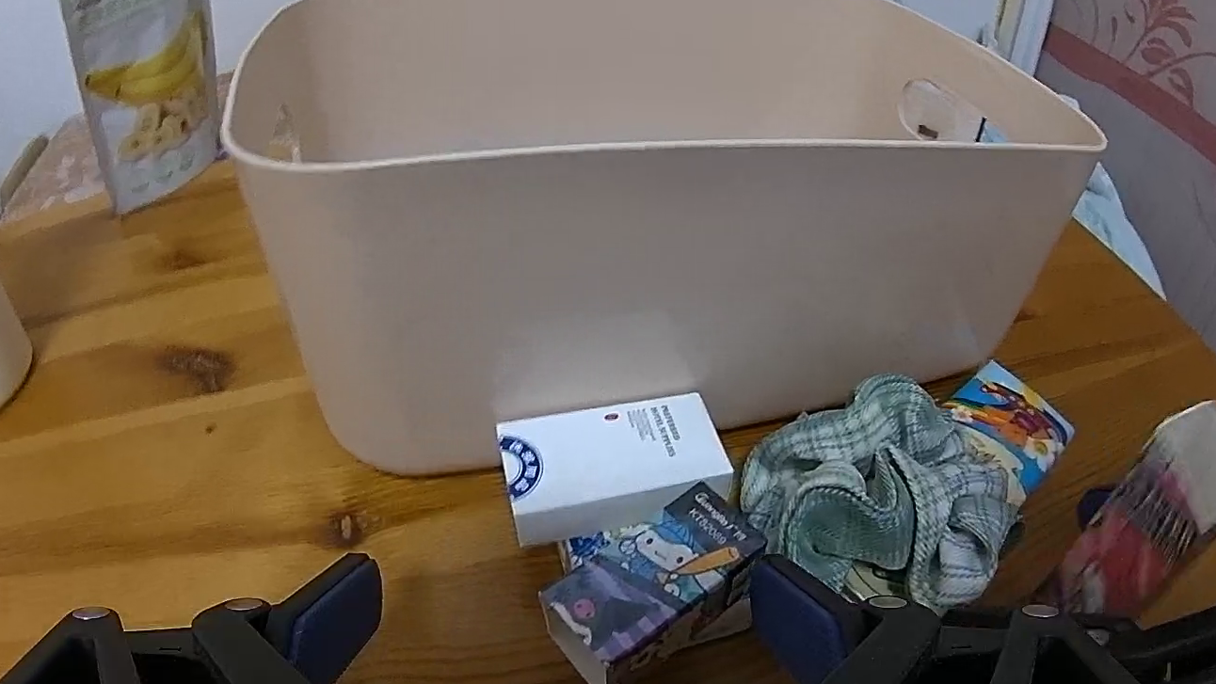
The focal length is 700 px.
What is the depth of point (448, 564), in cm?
20.2
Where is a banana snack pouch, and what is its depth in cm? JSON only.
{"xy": [137, 12], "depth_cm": 28.9}
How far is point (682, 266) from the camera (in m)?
0.17
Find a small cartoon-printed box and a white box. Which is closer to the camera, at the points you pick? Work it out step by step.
Small cartoon-printed box: at (640, 594), depth ≈ 14.9 cm
White box: at (582, 470), depth ≈ 18.3 cm
Comparison: 14.9 < 18.3
Closer to the camera: small cartoon-printed box
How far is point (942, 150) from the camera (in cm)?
15.3
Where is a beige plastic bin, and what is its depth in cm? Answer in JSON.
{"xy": [556, 186], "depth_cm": 14.1}
